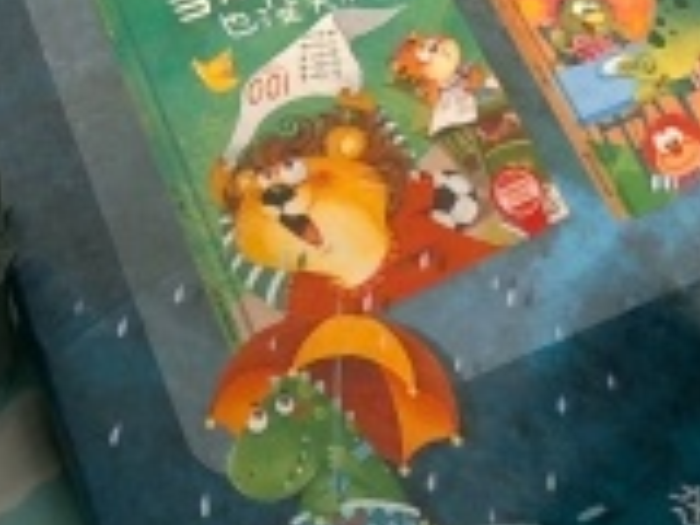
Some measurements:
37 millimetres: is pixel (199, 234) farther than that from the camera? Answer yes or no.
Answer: Yes
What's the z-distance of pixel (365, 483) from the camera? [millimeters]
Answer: 87 millimetres
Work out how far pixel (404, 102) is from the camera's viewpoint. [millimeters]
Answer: 97 millimetres
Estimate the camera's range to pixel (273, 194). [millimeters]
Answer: 93 millimetres
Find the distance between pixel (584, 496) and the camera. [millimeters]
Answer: 90 millimetres
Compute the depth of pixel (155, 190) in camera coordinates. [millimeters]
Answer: 91 millimetres
